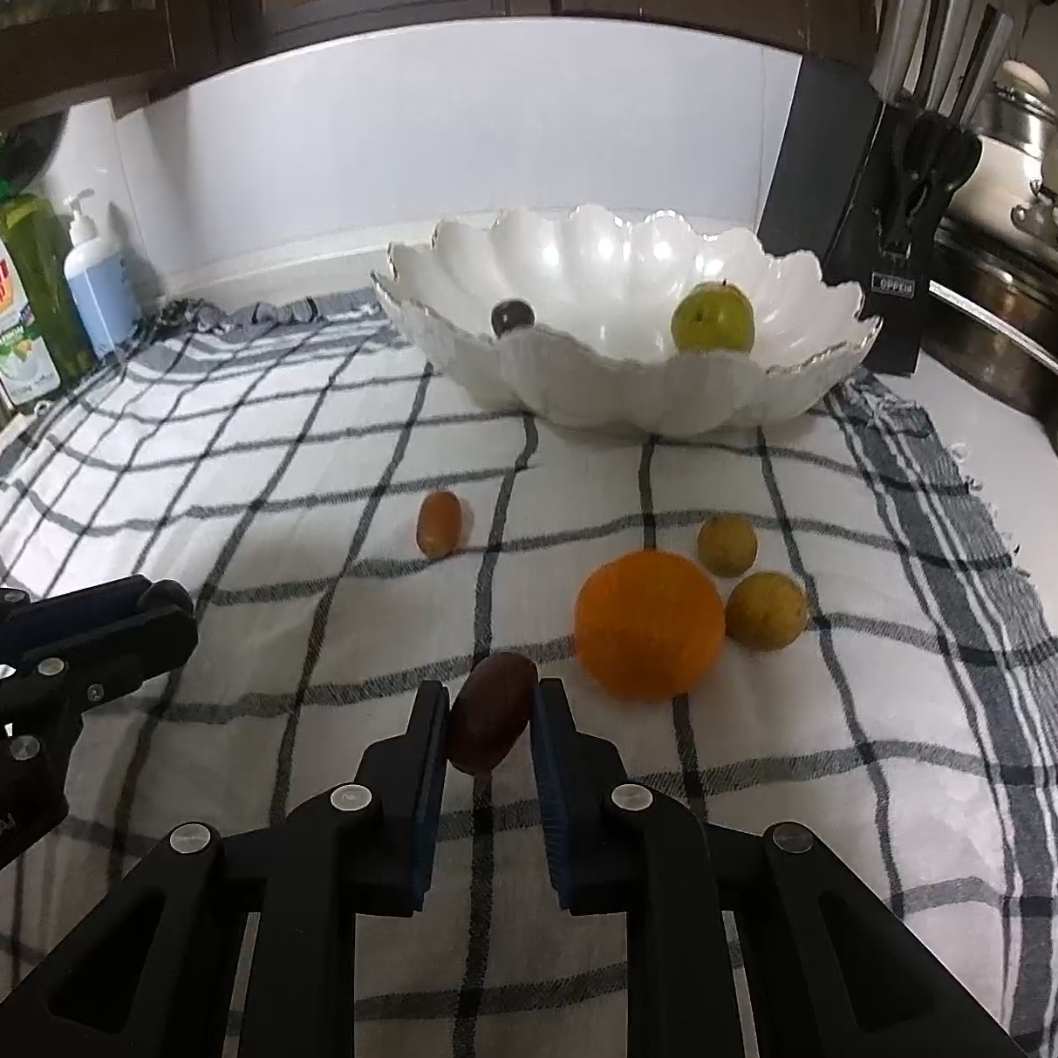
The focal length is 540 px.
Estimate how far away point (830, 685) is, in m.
0.150
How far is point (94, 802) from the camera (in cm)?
13.4
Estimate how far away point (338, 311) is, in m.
0.406
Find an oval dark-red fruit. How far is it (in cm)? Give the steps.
Location: (493, 711)
Endpoints: (468, 775), (512, 651)
Apparent size = √((512 − 468)² + (775 − 651)²) = 132 px
Physical size ≈ 3.2 cm
Distance from the camera = focal length × physical size ÷ apparent size = 540 × 3.2 ÷ 132 = 13.1 cm
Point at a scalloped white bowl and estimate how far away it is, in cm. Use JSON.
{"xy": [622, 386], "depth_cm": 19.2}
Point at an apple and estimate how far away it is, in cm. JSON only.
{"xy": [713, 318], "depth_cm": 25.2}
